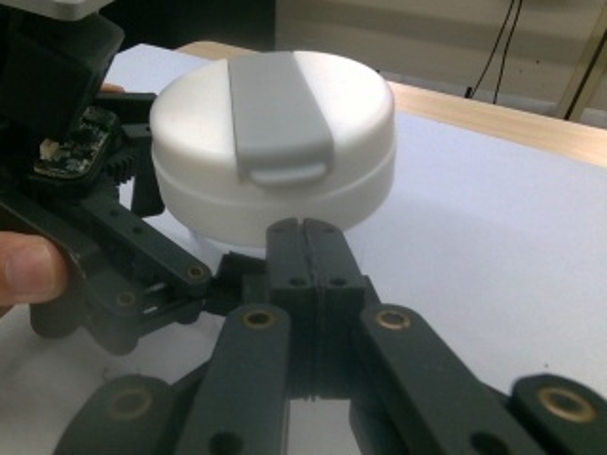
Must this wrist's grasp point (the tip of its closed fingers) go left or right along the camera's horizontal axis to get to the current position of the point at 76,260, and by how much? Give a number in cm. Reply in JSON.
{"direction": "left", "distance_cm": 5.7}

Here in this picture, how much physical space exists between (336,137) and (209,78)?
2.42 inches

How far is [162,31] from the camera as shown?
0.902 metres

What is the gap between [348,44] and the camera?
57.60 inches

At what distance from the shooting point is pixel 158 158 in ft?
0.399

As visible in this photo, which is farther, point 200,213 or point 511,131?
point 511,131

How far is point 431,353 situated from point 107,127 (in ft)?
0.436

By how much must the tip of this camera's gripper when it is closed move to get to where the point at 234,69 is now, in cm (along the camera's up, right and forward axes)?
(6.2, -2.2, 3.0)

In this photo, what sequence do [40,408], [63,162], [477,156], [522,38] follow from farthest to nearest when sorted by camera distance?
[522,38] → [477,156] → [40,408] → [63,162]

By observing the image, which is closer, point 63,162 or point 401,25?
point 63,162

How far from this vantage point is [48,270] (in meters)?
0.103

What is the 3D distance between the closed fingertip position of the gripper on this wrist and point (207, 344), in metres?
0.104

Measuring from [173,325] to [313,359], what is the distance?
0.140 metres

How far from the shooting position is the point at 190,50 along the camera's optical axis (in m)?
0.549

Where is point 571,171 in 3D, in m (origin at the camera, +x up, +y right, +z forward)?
(0.038, 0.181, 0.297)

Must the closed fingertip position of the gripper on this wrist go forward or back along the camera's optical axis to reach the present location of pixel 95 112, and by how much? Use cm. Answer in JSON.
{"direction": "forward", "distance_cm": 3.3}

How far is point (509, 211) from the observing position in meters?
0.266

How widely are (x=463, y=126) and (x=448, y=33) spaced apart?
1.073 metres

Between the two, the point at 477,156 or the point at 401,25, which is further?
the point at 401,25

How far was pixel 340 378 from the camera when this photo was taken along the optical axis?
0.081m

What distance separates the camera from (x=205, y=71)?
14.5cm

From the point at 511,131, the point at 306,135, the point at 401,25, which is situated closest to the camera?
the point at 306,135

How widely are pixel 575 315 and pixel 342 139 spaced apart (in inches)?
6.71

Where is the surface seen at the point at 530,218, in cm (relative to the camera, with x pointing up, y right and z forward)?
(0.5, 13.5, 26.1)

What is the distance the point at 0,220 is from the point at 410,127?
300 mm

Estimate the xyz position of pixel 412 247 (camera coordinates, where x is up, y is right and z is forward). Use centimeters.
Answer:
(-1.1, 6.1, 24.2)

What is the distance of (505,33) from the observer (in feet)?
4.036
